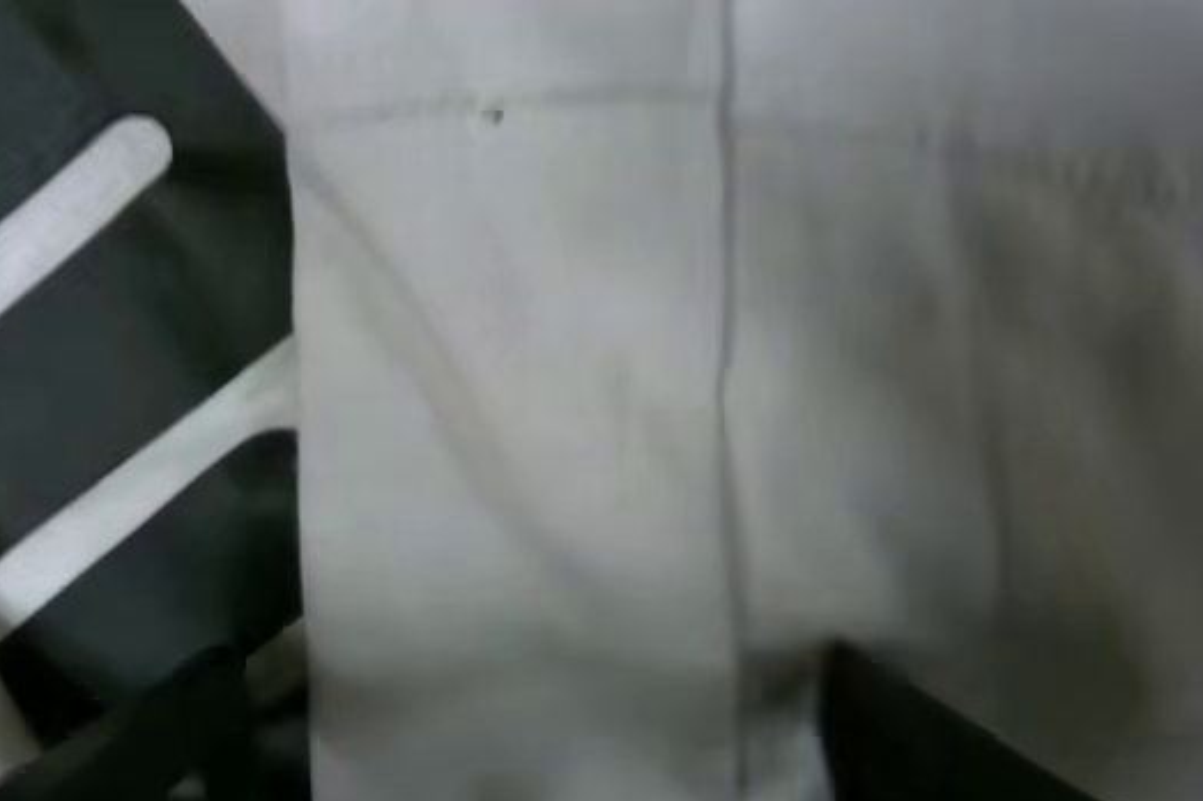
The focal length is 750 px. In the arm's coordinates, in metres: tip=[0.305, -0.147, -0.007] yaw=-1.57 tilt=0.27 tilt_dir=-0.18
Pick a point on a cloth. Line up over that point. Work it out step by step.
Cloth: pixel (783, 275)
Where the gripper would land: (534, 680)
Offset right in the image ≈ 0.028 m
Offset up in the image ≈ 0.051 m
Image right, in the arm's axes = (cos(yaw), sin(yaw)) = (cos(-1.57), sin(-1.57)) = (0.001, -1.000)
Image up, in the arm's axes = (-sin(yaw), cos(yaw)) = (1.000, 0.001)
Move = offset right × image right + offset up × image up = 0.028 × (0.001, -1.000) + 0.051 × (1.000, 0.001) = (0.051, -0.028) m
New position = tip + move = (0.305, -0.147) + (0.051, -0.028) = (0.356, -0.175) m
Length of the move = √(0.051² + (-0.028)²) = 0.058 m
Already lined up (within 0.02 m)? 0.058 ≥ 0.02, so no
